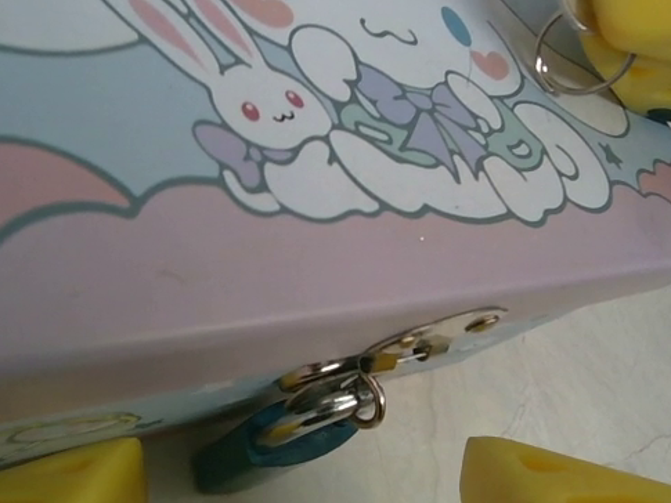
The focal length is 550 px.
<question>how much further back is the spot at (516, 344) compared to the hasp @ (447, 336)
(Unit: cm)</question>
<answer>9.1</answer>
<question>how much further back is the small blue-grey padlock @ (269, 442) compared to the pale blue cartoon tin @ (141, 205)
(Unit: cm)</question>
<answer>4.3</answer>
<question>Could you work out the distance between the small blue-grey padlock @ (269, 442) and the hasp @ (447, 336) in cm?</question>
<answer>3.6</answer>
<question>From the camera, how far is the spot at (422, 391) in cm?</question>
<answer>14.9</answer>
<question>Depth reading at the spot at (450, 71) in cm?</question>
<answer>8.6</answer>
<question>The spot at (609, 133) is how far from the camera in cm?</question>
<answer>10.4</answer>
<question>The spot at (555, 306) vs the spot at (273, 80), which is nearer the lens?</question>
<answer>spot at (273, 80)</answer>
<question>distance camera the spot at (368, 54)
(Unit: cm)</question>
<answer>7.7</answer>
